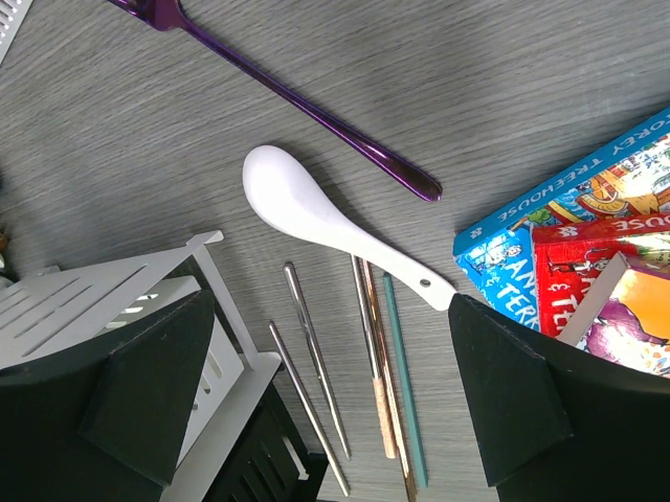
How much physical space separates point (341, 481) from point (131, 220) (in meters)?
0.27

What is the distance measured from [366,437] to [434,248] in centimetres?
17.5

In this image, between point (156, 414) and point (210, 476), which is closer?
point (156, 414)

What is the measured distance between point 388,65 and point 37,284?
283 mm

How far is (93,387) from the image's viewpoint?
0.08m

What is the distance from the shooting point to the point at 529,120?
0.18m

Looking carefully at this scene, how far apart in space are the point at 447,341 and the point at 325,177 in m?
0.12

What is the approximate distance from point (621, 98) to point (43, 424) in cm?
20.7

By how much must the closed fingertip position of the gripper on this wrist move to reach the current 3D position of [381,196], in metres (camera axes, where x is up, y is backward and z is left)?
(0.046, -0.064, -0.026)

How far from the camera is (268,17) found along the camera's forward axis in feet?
0.61

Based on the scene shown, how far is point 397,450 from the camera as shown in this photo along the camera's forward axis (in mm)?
305

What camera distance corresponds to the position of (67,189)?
11.07 inches

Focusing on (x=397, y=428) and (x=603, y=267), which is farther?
(x=397, y=428)

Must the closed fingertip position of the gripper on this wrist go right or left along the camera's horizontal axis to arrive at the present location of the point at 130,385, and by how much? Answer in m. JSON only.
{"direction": "left", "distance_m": 0.043}

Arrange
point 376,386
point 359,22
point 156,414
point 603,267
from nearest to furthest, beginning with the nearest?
point 156,414
point 603,267
point 359,22
point 376,386

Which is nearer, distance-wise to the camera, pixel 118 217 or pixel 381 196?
pixel 381 196

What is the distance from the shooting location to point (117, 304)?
195 millimetres

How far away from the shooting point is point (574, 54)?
16.0 cm

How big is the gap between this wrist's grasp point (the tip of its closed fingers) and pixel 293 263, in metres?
0.11

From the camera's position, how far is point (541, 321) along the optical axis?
0.17 meters

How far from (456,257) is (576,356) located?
0.344 ft

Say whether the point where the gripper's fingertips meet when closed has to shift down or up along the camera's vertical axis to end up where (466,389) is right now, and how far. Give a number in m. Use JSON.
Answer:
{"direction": "down", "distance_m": 0.027}

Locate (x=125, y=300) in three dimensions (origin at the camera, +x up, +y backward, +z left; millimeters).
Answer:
(-24, -197, 102)

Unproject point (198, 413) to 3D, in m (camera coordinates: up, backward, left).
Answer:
(-0.093, -0.232, 0.079)

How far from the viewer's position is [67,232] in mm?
303

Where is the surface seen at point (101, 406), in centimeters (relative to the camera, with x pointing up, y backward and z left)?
(-3.1, -8.0, 4.6)

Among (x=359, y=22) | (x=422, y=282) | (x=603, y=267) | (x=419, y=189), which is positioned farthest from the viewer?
(x=422, y=282)
